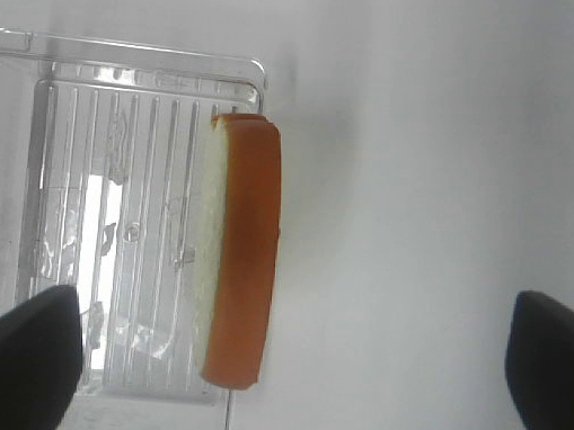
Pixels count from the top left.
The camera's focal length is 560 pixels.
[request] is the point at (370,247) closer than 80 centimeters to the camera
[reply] Yep.
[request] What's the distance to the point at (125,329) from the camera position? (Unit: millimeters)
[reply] 322 millimeters.
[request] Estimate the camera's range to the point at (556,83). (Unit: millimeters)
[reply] 313 millimeters.
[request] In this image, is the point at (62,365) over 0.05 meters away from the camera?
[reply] Yep.
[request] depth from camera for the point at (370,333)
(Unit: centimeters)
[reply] 32.7 centimeters.
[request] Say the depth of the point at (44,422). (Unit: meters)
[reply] 0.107 meters.
